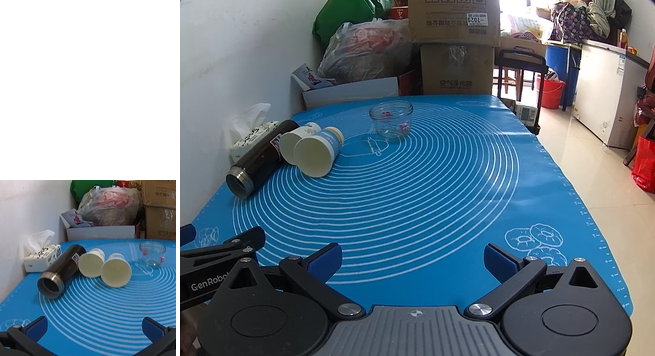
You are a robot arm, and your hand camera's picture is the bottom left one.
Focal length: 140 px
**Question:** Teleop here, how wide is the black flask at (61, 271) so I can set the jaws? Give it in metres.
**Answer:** About 0.058m

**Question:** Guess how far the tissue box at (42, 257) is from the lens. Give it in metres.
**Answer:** About 0.415m

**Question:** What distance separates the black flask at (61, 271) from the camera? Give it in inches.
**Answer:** About 12.2in

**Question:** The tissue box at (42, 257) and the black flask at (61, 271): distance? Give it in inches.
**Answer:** About 5.8in

